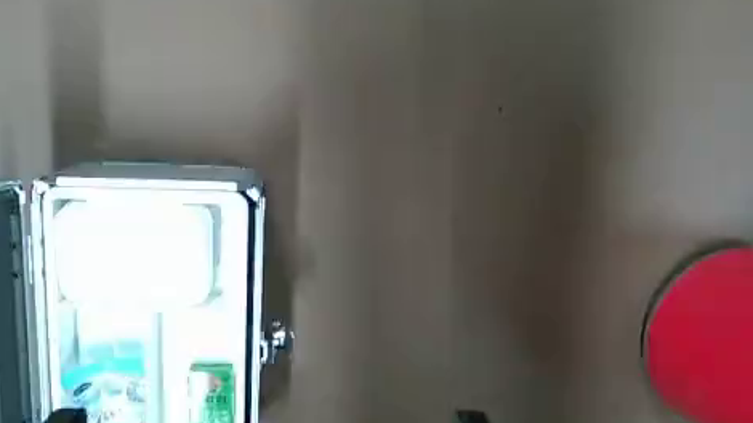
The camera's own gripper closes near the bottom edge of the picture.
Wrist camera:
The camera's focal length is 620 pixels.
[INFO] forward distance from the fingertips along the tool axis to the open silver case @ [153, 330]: 31.9 cm
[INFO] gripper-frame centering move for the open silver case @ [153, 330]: 11.7 cm to the left and 7.8 cm down
